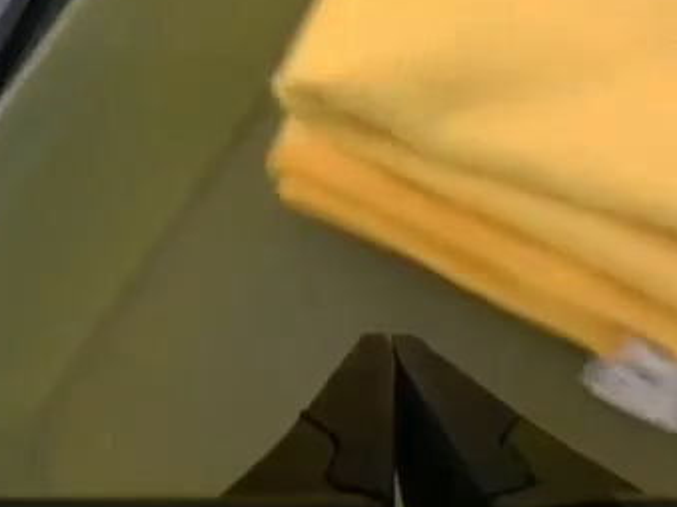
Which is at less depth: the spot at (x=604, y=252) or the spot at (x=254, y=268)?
the spot at (x=604, y=252)
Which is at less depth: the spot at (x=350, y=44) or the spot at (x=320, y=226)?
the spot at (x=350, y=44)
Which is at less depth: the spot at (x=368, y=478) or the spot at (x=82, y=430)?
the spot at (x=368, y=478)
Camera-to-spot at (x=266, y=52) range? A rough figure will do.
7 inches
